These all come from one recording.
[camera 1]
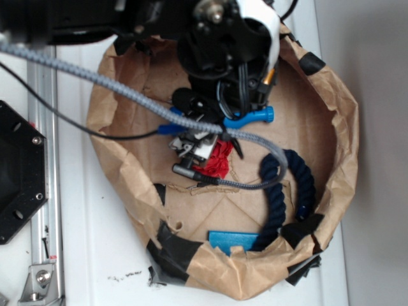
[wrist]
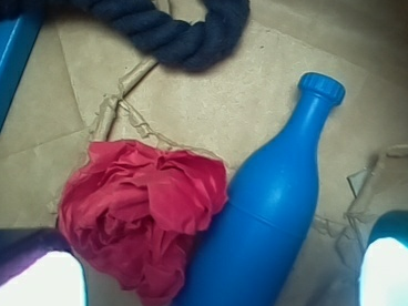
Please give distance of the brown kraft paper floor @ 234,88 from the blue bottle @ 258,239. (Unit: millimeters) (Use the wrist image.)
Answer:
65
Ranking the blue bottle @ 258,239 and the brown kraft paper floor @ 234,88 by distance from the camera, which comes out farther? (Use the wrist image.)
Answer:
brown kraft paper floor
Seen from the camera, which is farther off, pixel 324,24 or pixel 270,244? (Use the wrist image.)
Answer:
pixel 324,24
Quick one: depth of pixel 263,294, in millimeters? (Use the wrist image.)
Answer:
123
